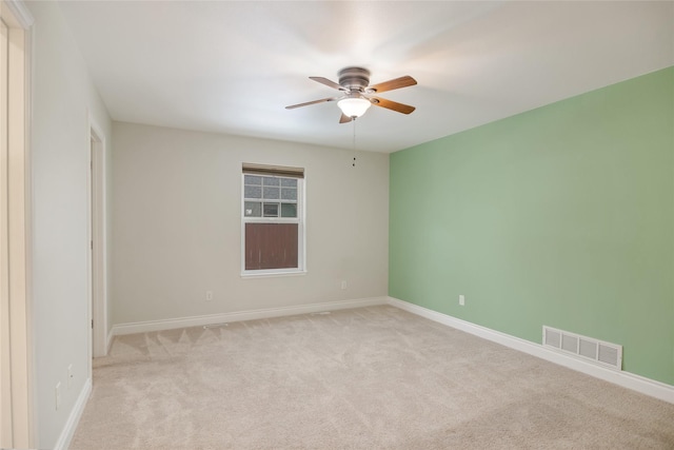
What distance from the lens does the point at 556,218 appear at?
336cm

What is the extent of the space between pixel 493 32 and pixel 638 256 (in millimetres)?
2129

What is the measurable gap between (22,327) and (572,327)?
12.9ft

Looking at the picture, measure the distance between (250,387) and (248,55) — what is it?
2.49m

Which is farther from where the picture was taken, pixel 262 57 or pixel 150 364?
pixel 150 364

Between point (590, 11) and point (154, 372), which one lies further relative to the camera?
point (154, 372)

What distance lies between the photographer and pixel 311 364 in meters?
3.25

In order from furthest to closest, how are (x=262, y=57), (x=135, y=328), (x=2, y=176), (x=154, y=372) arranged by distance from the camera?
(x=135, y=328), (x=154, y=372), (x=262, y=57), (x=2, y=176)

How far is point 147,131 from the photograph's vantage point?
418 centimetres

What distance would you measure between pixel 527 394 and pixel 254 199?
3.83 meters

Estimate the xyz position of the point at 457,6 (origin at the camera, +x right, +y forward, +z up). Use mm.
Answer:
(651, 1887, 1177)

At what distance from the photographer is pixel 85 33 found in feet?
7.10

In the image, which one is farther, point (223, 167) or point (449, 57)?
point (223, 167)

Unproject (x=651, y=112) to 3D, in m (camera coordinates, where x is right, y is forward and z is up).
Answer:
(2.43, 2.70, 0.87)

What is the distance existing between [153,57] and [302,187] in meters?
2.89

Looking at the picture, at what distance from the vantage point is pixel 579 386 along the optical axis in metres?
2.84

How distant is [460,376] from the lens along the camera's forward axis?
9.84 ft

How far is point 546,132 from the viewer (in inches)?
135

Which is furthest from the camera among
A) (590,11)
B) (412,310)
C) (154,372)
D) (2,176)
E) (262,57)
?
(412,310)

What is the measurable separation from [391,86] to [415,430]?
2271 millimetres

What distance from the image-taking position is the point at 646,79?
2.72 meters

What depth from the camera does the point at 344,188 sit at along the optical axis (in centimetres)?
542

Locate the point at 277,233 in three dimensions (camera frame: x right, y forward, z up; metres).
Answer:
(-0.87, 5.09, -0.12)
